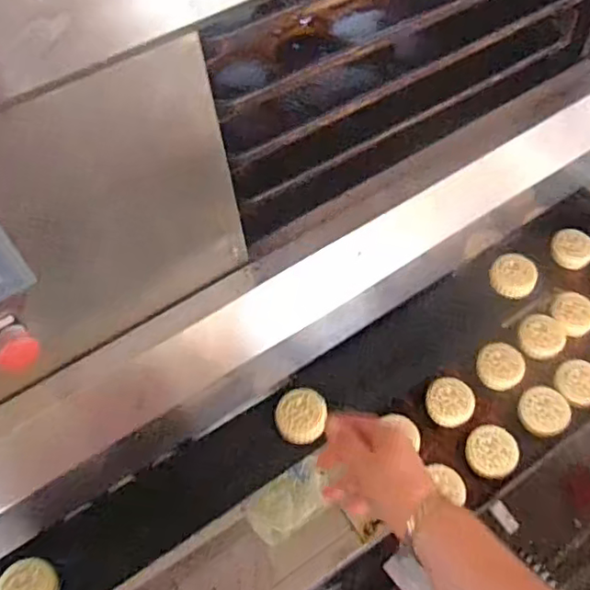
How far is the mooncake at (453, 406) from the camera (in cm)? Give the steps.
Opposite edges: (450, 376), (450, 429)
Actual size ~ 8.0 cm
Size in the image = 429 - 376 = 53 px
Focal length ~ 610 px
Distance = focal length * actual size / size in the image = 610 * 8.0 / 53 = 92.1 cm
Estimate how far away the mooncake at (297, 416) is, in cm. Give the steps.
Opposite edges: (302, 387), (302, 446)
Actual size ~ 8.3 cm
Size in the image = 446 - 387 = 59 px
Distance = focal length * actual size / size in the image = 610 * 8.3 / 59 = 85.8 cm
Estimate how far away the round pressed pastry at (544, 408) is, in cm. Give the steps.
Opposite edges: (517, 411), (572, 411)
Actual size ~ 8.2 cm
Size in the image = 572 - 517 = 55 px
Distance = focal length * actual size / size in the image = 610 * 8.2 / 55 = 90.9 cm
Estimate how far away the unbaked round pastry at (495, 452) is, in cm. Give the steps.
Opposite edges: (492, 424), (492, 480)
Actual size ~ 8.1 cm
Size in the image = 480 - 424 = 56 px
Distance = focal length * actual size / size in the image = 610 * 8.1 / 56 = 88.2 cm
